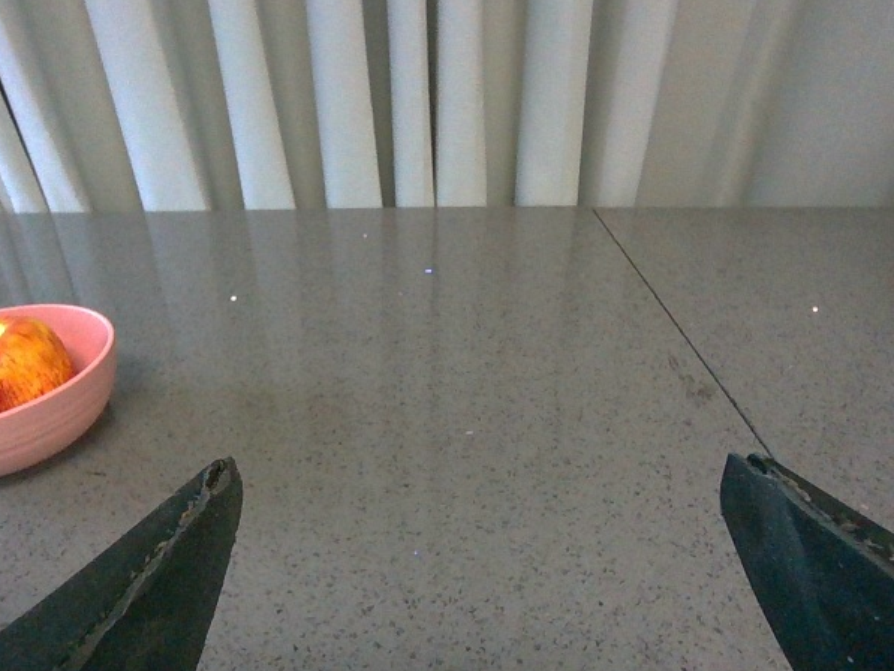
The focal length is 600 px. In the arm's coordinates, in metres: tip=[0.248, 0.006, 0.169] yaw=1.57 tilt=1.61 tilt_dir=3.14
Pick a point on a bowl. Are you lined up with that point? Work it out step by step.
Bowl: pixel (26, 421)
Spot straight below the gripper: below the picture
Gap right in the picture ~ -0.211 m
Gap up in the picture ~ 0.169 m
Picture right, in the arm's axes = (cos(yaw), sin(yaw)) = (cos(1.57), sin(1.57)) = (0.001, 1.000)
Picture up, in the arm's axes = (-sin(yaw), cos(yaw)) = (-1.000, 0.001)
Move = gap right * picture right + gap up * picture up = -0.211 * (0.001, 1.000) + 0.169 * (-1.000, 0.001) = (-0.169, -0.211) m
Target = tip + move = (0.248, 0.006) + (-0.169, -0.211) = (0.079, -0.205) m
Distance to move = sqrt((-0.169)**2 + (-0.211)**2) = 0.270 m
Lined up (within 0.02 m)? 0.270 >= 0.02, so no
